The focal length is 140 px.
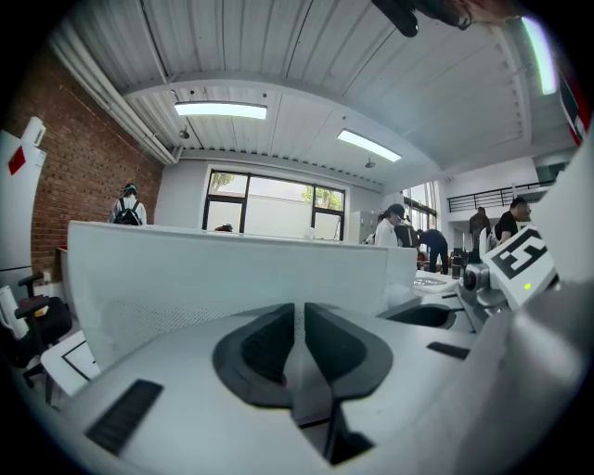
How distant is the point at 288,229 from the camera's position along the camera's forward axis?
3305 mm

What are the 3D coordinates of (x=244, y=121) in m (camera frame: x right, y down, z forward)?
(-0.851, -1.809, 1.805)

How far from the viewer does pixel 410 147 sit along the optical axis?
168.5cm

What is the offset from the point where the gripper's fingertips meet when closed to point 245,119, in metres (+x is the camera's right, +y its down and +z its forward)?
(-0.824, -1.862, 1.636)

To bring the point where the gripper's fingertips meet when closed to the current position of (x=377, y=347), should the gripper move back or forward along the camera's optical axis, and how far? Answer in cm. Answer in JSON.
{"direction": "back", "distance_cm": 5.9}

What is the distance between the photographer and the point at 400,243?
11.662 feet

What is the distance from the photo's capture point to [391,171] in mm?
2935

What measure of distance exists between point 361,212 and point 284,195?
187.7 cm

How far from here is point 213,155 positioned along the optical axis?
248.1 cm

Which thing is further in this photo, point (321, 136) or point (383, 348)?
point (321, 136)

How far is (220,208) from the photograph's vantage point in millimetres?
2845

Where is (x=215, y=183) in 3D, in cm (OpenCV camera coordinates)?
(-185.9, -117.1, 281.1)

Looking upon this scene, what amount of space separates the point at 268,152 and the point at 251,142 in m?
0.451

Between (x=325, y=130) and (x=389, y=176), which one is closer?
(x=325, y=130)

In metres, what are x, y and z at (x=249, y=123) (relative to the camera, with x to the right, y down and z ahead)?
(-0.787, -1.802, 1.854)

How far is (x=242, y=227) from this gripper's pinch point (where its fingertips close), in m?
3.117

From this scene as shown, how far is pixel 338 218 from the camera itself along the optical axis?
12.218 feet

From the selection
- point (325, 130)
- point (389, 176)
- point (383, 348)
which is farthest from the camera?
point (389, 176)

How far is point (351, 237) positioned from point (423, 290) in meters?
2.694

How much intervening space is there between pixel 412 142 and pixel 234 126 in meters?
2.941

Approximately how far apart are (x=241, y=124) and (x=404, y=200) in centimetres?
552.6

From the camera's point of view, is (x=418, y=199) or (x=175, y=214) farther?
(x=418, y=199)

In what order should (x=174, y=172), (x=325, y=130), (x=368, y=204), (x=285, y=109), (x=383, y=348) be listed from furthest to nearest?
(x=368, y=204) → (x=174, y=172) → (x=325, y=130) → (x=285, y=109) → (x=383, y=348)

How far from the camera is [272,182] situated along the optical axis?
3.199m

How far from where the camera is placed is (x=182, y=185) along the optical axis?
2380 millimetres

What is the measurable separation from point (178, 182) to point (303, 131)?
271.1 centimetres

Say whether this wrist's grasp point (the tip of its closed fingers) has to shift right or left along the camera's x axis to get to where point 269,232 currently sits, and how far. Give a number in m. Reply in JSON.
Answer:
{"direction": "left", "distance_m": 0.656}
